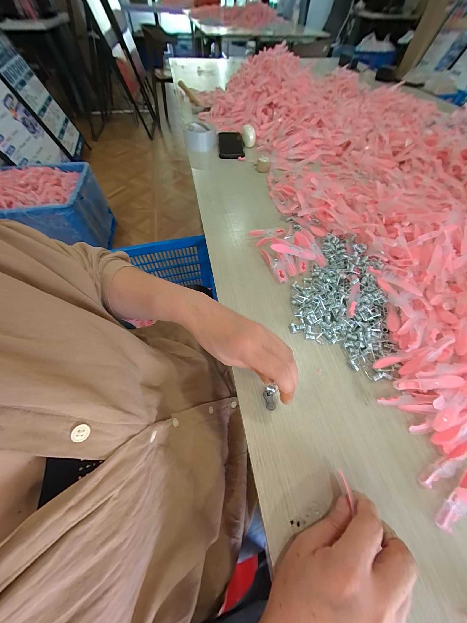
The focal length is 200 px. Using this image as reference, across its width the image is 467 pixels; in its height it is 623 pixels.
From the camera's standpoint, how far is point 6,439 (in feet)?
0.424

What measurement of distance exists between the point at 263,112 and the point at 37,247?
82.5 centimetres

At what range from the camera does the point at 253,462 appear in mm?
224

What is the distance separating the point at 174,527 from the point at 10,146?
1816mm

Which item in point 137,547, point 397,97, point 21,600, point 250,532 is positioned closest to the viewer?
point 21,600

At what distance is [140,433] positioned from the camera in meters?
0.186

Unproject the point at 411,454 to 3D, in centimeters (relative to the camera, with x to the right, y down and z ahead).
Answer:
(20.4, 16.4, 23.3)

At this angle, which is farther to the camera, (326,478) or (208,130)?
(208,130)

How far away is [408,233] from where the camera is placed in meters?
0.370

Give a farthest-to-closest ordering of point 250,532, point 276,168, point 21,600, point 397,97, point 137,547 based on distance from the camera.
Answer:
point 397,97 > point 276,168 > point 250,532 > point 137,547 > point 21,600

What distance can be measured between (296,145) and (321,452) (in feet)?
2.497

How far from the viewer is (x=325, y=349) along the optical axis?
0.298 m

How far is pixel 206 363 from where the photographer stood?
1.252 ft

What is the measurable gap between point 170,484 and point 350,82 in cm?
154.5

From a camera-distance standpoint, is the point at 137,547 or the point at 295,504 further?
the point at 295,504

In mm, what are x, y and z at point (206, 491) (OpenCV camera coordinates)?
(-36, 240, 271)

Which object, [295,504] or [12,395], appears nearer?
[12,395]

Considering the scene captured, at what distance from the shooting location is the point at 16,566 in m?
0.106

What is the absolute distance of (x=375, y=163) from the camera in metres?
0.557

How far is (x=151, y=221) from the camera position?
132.0 centimetres

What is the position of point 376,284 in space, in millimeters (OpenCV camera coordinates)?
(226, -44, 323)

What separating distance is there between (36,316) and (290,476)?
0.941ft

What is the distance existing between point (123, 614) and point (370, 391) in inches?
11.98
